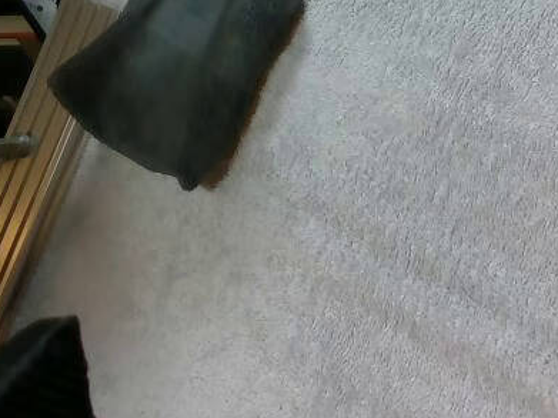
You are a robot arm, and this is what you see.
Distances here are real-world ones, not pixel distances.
Input: If I drew a straight line from the spot at (271,330) to the spot at (481,137), how long would it be?
Output: ~162 mm
Input: How do the spot at (217,354) and the spot at (521,286) compare, which is closer to the camera?
Output: the spot at (521,286)
Input: Which is at less depth: the spot at (324,69) or the spot at (410,331)?
Output: the spot at (410,331)
Input: Guess how far the spot at (271,330) is from the lens.
Output: ~497 mm
Input: The spot at (481,137) is how far from the camera?
Output: ~436 mm
Input: How far does the spot at (273,357) lie from the point of view of this shot?
Output: ~492 mm
